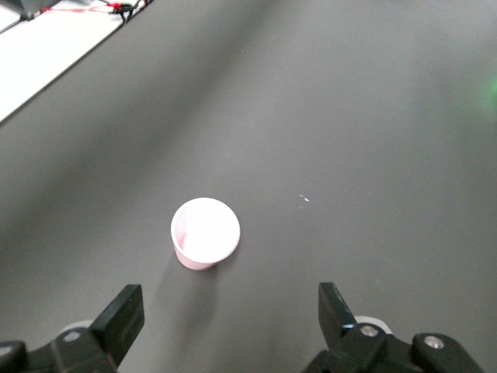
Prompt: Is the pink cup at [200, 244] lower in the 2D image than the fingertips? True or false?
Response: false

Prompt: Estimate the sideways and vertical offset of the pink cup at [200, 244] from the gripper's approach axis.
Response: 56 millimeters to the left and 29 millimeters down

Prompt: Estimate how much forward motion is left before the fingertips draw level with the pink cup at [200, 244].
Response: 228 millimeters

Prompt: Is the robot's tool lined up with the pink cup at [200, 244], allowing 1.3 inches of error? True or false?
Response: false

